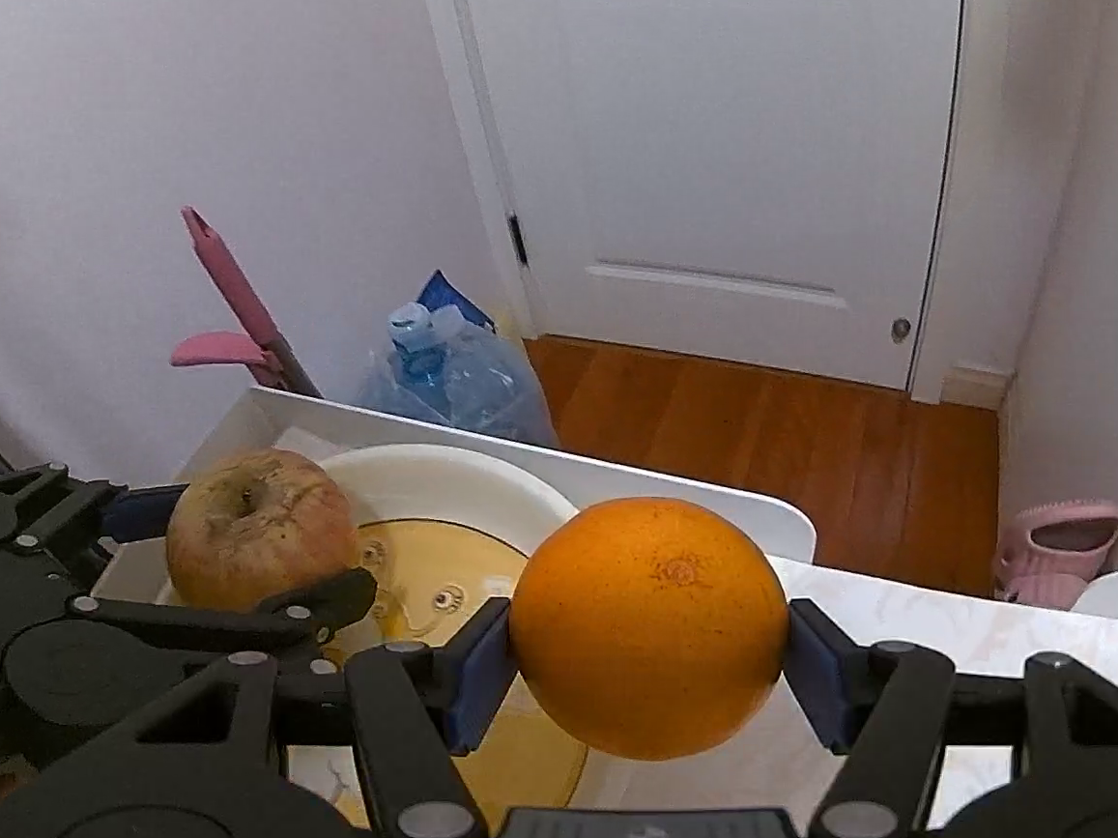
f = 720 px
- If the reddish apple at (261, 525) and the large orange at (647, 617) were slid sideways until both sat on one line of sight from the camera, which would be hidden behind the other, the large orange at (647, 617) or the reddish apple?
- the reddish apple
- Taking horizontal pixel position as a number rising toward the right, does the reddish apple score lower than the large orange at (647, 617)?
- yes
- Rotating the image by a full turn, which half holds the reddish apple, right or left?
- left
